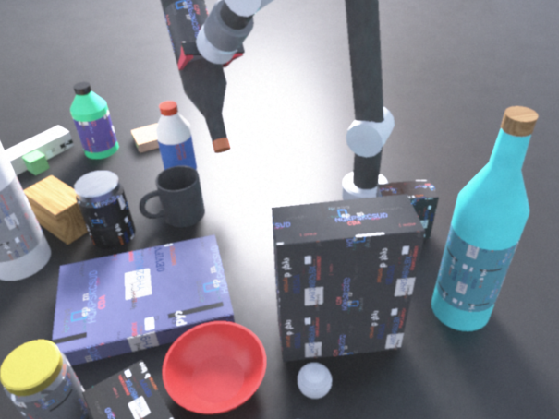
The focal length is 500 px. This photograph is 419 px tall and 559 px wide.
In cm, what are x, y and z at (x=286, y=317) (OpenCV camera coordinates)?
(0.9, 12.4, 57.2)

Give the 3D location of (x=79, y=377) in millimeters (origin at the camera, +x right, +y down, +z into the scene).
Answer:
(-250, 211, 624)

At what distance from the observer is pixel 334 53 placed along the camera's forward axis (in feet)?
4.402

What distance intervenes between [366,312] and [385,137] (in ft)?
0.988

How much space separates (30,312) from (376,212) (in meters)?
0.510

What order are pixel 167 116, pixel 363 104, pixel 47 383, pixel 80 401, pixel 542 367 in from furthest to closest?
pixel 167 116 → pixel 363 104 → pixel 542 367 → pixel 80 401 → pixel 47 383

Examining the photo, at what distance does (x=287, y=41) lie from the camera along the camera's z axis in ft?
4.664

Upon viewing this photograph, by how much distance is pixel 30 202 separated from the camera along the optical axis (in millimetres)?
813

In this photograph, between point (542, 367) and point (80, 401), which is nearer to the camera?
point (80, 401)

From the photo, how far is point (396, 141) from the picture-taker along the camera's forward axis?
3.298 ft

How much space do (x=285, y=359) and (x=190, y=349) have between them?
0.121 meters

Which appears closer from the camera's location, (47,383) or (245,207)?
(47,383)

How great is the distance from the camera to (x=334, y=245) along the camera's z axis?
0.505m

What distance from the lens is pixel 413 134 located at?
1.024 m

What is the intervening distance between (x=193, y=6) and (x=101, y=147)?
333 mm

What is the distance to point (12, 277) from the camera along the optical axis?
0.748m

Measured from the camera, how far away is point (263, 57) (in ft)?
4.398
